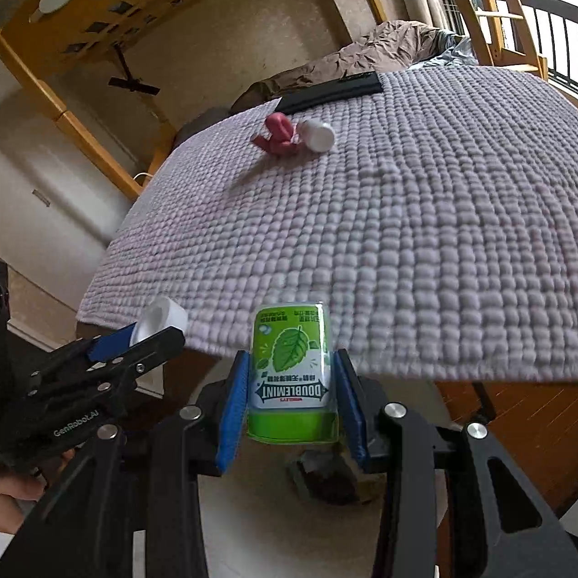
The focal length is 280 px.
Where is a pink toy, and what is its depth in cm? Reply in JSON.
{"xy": [277, 135], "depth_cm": 26.0}
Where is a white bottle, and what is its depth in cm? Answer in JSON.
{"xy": [318, 133], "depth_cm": 24.2}
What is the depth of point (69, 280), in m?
1.098
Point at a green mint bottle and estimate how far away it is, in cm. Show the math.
Location: (291, 374)
Edges: (250, 374), (330, 373)
Apparent size = √((330 − 250)² + (374 − 373)²) = 80 px
Real size ≈ 3.2 cm
Depth = focal length × real size ÷ apparent size = 280 × 3.2 ÷ 80 = 11.2 cm
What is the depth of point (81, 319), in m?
0.331
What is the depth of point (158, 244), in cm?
30.8
